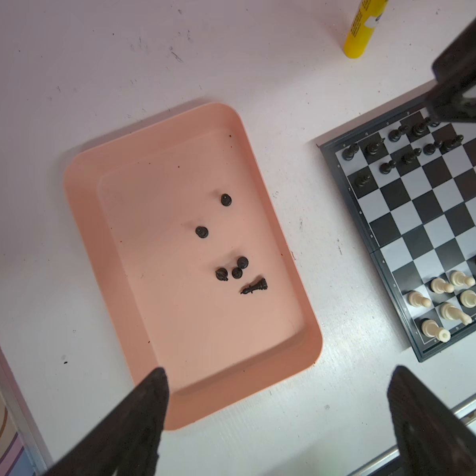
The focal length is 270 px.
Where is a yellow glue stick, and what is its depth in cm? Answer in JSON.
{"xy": [371, 17], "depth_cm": 26.7}
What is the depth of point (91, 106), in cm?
30.7
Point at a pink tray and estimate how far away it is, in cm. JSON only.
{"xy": [146, 185], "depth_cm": 30.3}
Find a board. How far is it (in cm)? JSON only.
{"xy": [453, 204], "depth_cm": 30.1}
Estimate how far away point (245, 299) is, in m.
0.302
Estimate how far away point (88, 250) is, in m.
0.260
